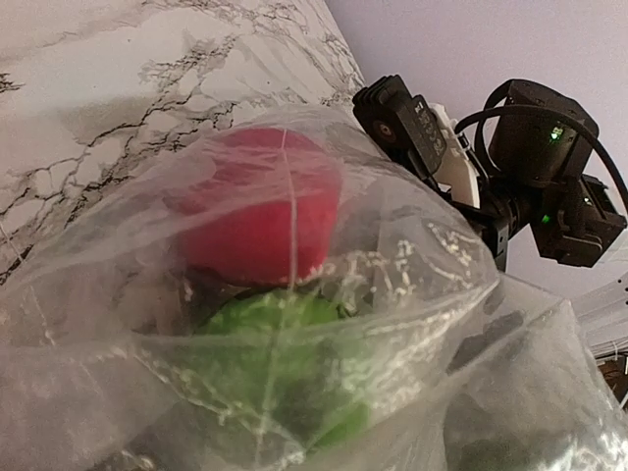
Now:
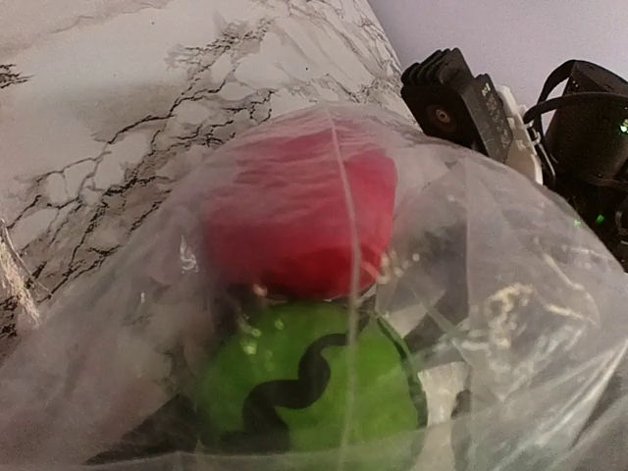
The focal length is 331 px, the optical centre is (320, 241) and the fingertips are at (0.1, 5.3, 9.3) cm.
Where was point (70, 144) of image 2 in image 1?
[55, 146]
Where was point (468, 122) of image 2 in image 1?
[404, 133]
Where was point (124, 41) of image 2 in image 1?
[103, 57]
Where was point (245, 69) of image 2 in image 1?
[210, 83]
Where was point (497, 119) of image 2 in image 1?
[431, 130]
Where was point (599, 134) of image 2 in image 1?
[532, 142]
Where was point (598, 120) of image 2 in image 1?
[530, 129]
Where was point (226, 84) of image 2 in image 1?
[192, 97]
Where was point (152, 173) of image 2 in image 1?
[125, 173]
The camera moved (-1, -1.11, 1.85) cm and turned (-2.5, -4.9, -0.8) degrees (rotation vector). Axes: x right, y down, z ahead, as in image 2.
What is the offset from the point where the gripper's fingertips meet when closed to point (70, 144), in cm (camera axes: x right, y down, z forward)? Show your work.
In image 1: (55, 146)
Lens distortion: too large to triangulate
Depth by eye ≈ 9.6 cm
Right of the camera ≈ -9.4 cm
Down from the camera ≈ -3.6 cm
From the fingertips = (right, down, depth) - fingertips = (-9.4, -3.6, 9.6) - (0.1, 5.3, 9.3) = (-9.5, -8.9, 0.3) cm
If I closed now, would that point be between the fingertips? no
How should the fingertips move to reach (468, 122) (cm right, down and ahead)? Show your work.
In image 1: (404, 133)
Lens distortion: too large to triangulate
Depth by eye ≈ 11.4 cm
Right of the camera ≈ 5.8 cm
Down from the camera ≈ -4.6 cm
From the fingertips = (right, down, depth) - fingertips = (5.8, -4.6, 11.4) - (0.1, 5.3, 9.3) = (5.7, -9.9, 2.1) cm
If I closed now, would that point be between the fingertips? no
